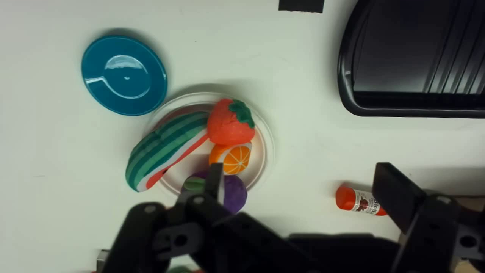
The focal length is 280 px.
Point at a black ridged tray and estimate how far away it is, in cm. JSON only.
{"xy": [409, 68], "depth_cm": 34.2}
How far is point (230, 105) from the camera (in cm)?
31.3
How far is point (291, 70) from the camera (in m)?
0.346
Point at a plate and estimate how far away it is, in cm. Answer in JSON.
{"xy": [261, 152], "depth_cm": 38.5}
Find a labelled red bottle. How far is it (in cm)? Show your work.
Pixel: (362, 200)
Opposite edges: (359, 211), (364, 191)
Apparent size = √((364 - 359)² + (211 - 191)²) = 21 px
Actual size ≈ 3.0 cm
Distance = focal length · actual size / apparent size = 280 · 3.0 / 21 = 40.0 cm
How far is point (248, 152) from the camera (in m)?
0.357
